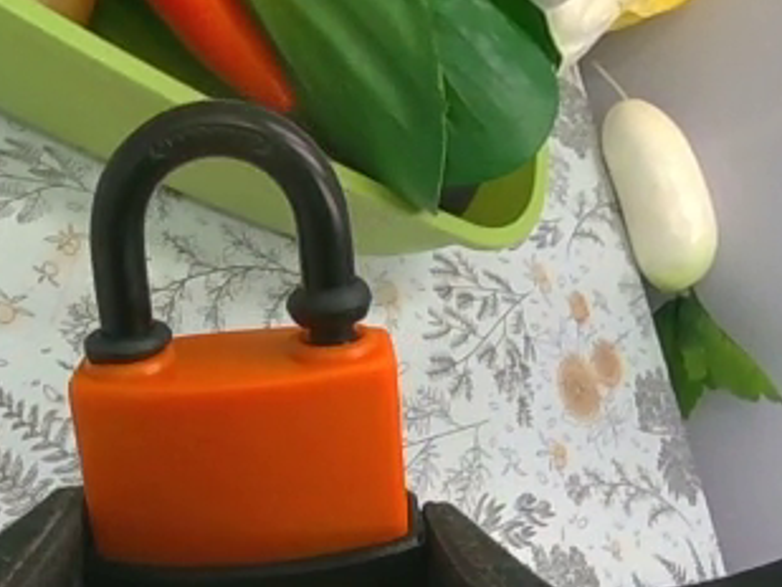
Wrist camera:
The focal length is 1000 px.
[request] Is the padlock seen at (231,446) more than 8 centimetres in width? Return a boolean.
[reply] false
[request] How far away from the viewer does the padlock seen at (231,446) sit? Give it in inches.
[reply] Close to 4.8 inches.
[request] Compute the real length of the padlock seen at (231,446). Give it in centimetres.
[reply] 5.7 centimetres, roughly.
